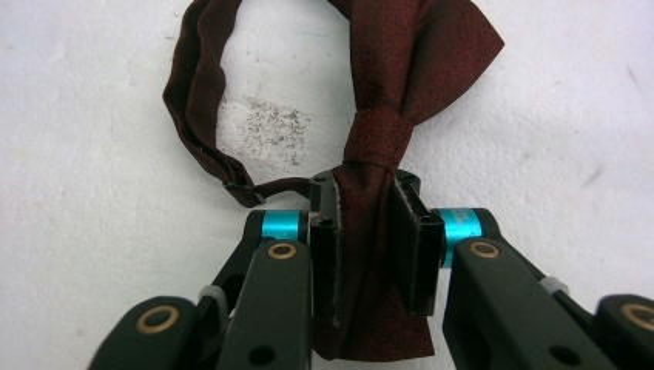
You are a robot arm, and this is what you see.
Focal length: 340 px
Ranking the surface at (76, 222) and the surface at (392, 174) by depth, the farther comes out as the surface at (76, 222).
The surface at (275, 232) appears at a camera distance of 0.083 m.
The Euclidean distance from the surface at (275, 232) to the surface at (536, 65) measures 0.112 m.
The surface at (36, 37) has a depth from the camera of 0.138 m.
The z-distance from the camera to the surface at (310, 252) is 0.075 m.
